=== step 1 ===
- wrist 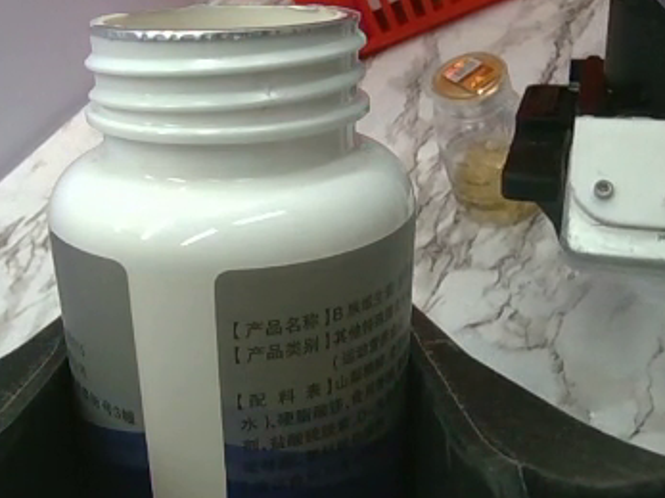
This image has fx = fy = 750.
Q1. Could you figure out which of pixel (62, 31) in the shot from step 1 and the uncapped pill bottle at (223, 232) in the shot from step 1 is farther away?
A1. pixel (62, 31) in the shot from step 1

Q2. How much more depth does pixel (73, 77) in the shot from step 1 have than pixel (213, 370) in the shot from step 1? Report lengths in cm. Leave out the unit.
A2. 61.1

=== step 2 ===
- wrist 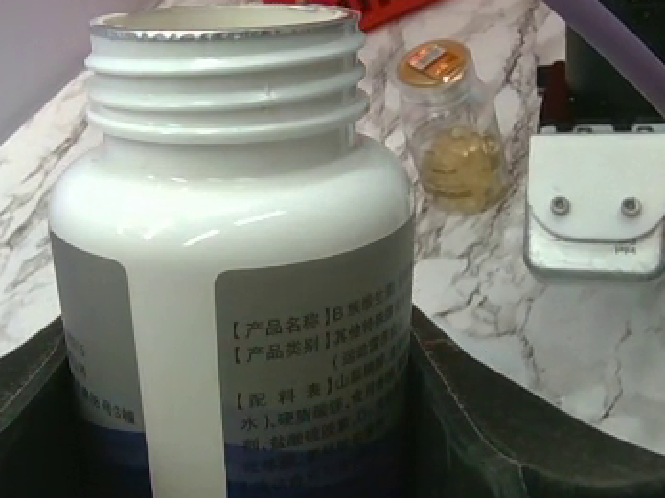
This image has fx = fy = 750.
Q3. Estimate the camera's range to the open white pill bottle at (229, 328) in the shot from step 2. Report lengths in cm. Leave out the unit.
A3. 8.5

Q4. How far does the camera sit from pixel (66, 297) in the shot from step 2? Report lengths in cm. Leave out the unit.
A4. 9.5

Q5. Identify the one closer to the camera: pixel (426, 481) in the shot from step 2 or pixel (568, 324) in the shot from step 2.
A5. pixel (426, 481) in the shot from step 2

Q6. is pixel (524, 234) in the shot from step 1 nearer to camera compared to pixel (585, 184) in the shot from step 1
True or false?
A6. false

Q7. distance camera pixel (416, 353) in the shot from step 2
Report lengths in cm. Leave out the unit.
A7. 11.2

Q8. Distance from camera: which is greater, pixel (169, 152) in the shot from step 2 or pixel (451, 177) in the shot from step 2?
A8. pixel (451, 177) in the shot from step 2

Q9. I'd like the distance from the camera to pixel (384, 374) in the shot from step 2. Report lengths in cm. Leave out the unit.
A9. 10.0

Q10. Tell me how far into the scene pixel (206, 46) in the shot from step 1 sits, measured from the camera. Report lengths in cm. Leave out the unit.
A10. 8.0

